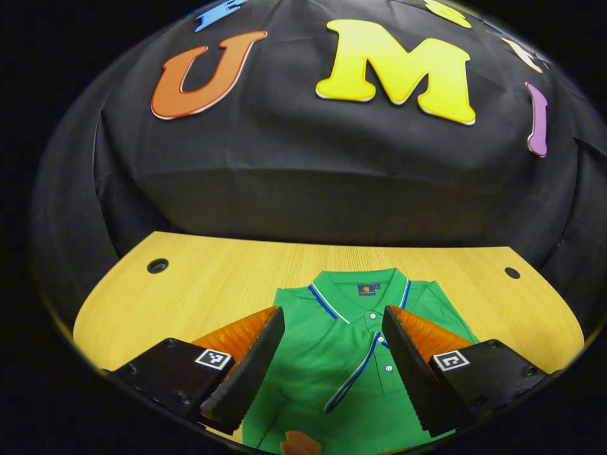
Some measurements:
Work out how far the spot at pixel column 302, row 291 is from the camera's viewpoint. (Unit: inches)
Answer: 11.4in from the camera.
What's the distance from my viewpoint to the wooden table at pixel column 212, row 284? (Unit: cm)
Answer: It's about 30.2cm away.
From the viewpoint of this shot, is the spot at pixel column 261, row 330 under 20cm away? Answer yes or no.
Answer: Yes.
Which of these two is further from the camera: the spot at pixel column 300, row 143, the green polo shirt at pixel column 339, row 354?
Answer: The spot at pixel column 300, row 143 is the more distant one.
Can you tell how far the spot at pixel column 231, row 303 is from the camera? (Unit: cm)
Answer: 26.8cm, roughly.
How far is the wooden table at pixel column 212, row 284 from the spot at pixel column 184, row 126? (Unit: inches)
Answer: That's roughly 14.5in.
